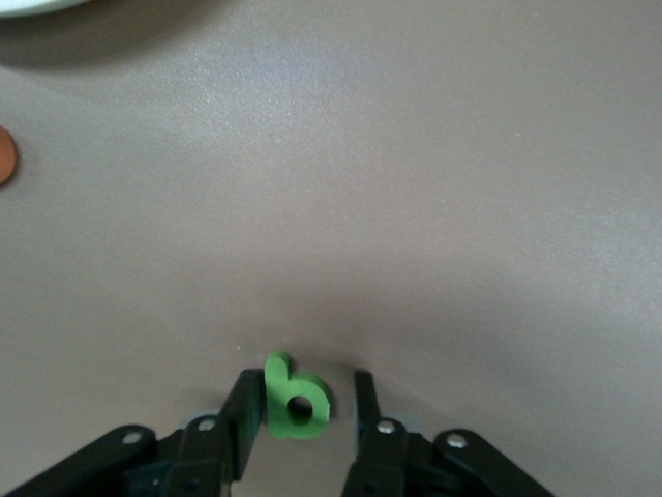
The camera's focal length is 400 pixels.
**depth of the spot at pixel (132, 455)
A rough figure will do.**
10 cm.

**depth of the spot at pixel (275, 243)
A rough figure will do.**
15 cm.

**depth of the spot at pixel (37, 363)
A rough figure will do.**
16 cm.

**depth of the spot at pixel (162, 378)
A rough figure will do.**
16 cm.

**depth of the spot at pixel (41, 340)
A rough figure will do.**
16 cm.

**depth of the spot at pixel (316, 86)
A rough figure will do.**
15 cm.

